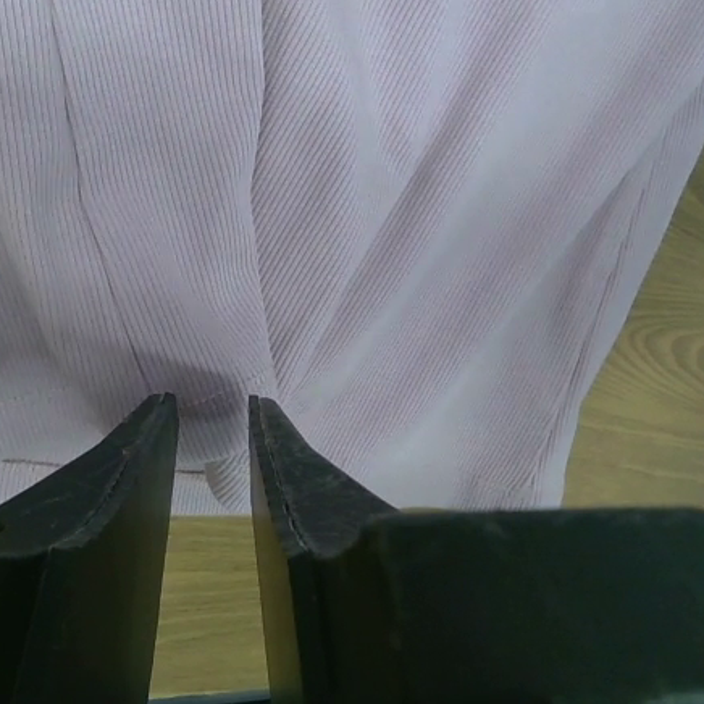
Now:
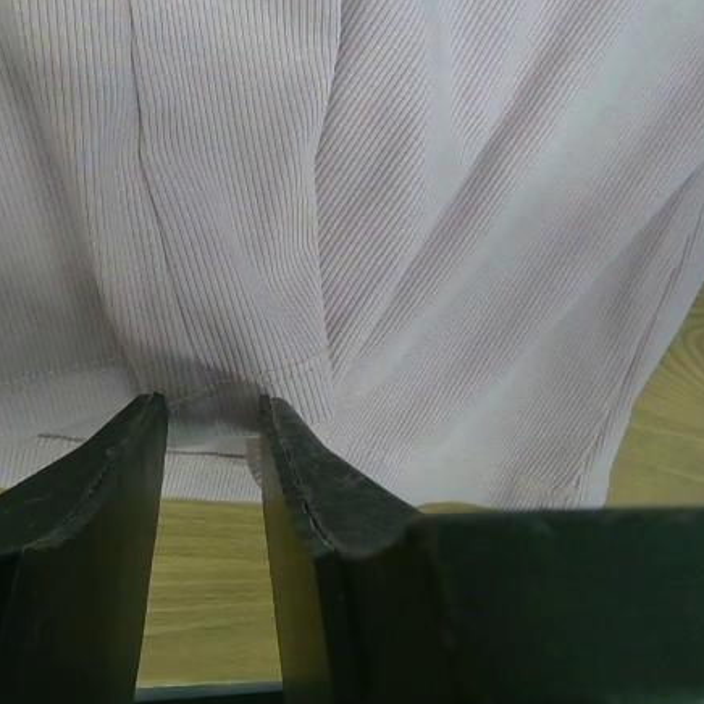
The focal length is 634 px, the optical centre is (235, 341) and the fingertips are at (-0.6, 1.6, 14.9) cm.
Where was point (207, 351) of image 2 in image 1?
[156, 375]
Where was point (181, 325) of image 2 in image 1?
[129, 352]
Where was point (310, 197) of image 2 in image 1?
[248, 226]
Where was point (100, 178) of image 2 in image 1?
[46, 218]
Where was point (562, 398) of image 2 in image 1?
[513, 402]
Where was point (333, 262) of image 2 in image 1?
[274, 286]
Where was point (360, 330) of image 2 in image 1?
[305, 348]
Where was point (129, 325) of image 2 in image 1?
[79, 354]
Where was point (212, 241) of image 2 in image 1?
[154, 272]
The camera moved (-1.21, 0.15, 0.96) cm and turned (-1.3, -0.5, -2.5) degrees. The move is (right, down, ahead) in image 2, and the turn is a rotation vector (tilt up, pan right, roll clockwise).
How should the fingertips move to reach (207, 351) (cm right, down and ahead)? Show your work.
Same point in image 1: (156, 375)
Lens distortion: small
Without the rotation = (156, 375) rotated by (1.3, 0.5, 2.5) degrees = (161, 357)
Shift in x = 161 - 207 = -46 px
Pixels from centre = 161 - 235 = -74 px
Depth = (focal length * move right - pixels from centre * move ahead) / shift = (634 * (-1.21) - (-74) * 0.96) / (-46) = (-767.14 - (-71.04)) / (-46) = -696.1 / (-46) = 15.1 cm
Right of the camera = (x - centre x) * depth / focal length = (207 - 235) * 15.1 / 634 = -0.7 cm
Down from the camera = (y - centre y) * depth / focal length = (351 - 341) * 15.1 / 634 = 0.2 cm
Offset = (right, down, depth) - fingertips = (-0.7, 0.2, 15.1) - (-0.6, 1.6, 14.9) = (-0.1, -1.4, 0.2) cm
Between the fingers? maybe
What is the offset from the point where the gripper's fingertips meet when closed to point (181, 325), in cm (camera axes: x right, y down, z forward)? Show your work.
Same point in image 1: (129, 352)
Lens distortion: small
Without the rotation = (129, 352) rotated by (1.3, 0.5, 2.5) degrees = (135, 333)
Shift in x = 135 - 181 = -46 px
Pixels from centre = 135 - 235 = -100 px
Depth = (focal length * move right - pixels from centre * move ahead) / shift = (634 * (-1.21) - (-100) * 0.96) / (-46) = (-767.14 - (-96)) / (-46) = -671.14 / (-46) = 14.6 cm
Right of the camera = (x - centre x) * depth / focal length = (181 - 235) * 14.6 / 634 = -1.2 cm
Down from the camera = (y - centre y) * depth / focal length = (325 - 341) * 14.6 / 634 = -0.4 cm
Offset = (right, down, depth) - fingertips = (-1.2, -0.4, 14.6) - (-0.6, 1.6, 14.9) = (-0.6, -2.0, -0.3) cm
Between the fingers? maybe
